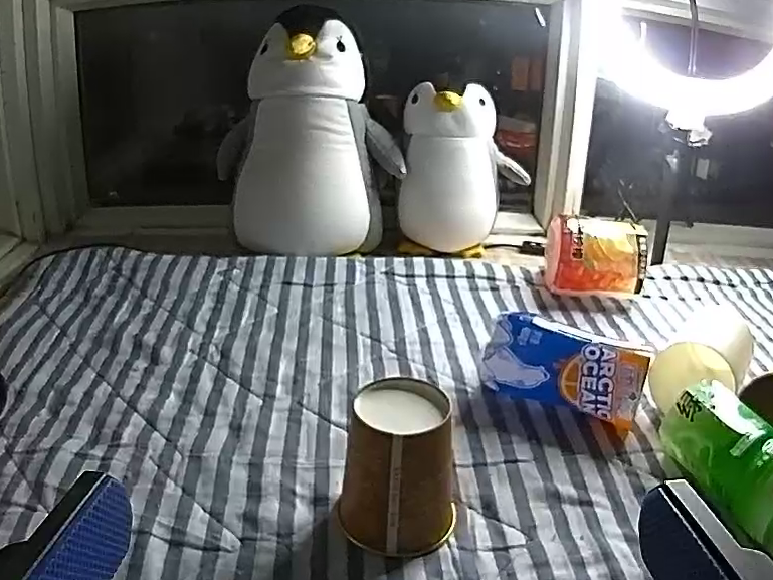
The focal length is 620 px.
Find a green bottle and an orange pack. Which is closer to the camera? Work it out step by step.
Green bottle: pixel (739, 460), depth ≈ 34.2 cm
Orange pack: pixel (595, 253), depth ≈ 60.6 cm
Compare the depths: 34.2 < 60.6
Closer: green bottle
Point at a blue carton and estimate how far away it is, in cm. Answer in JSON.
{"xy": [565, 379], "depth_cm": 44.3}
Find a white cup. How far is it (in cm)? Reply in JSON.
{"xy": [701, 360], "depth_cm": 42.7}
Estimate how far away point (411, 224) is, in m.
0.751
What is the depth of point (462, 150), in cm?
70.3
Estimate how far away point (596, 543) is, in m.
0.345
